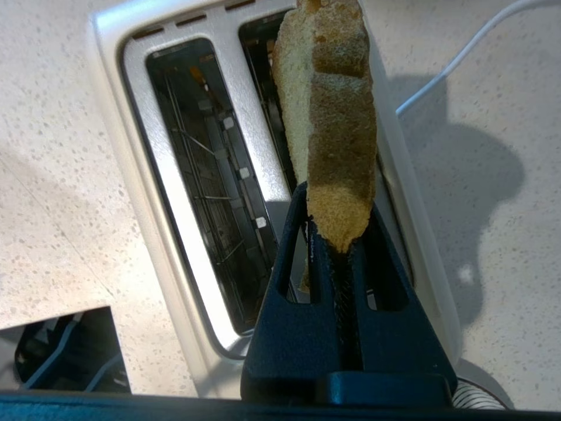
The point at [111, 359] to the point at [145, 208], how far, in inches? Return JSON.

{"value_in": 8.8}

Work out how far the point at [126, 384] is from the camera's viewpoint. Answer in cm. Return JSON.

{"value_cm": 32.7}

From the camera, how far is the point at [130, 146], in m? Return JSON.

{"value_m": 0.160}

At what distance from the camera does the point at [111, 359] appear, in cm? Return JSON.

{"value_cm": 32.3}

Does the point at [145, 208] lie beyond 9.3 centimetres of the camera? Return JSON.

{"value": true}

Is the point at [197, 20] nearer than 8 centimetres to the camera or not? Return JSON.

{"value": false}

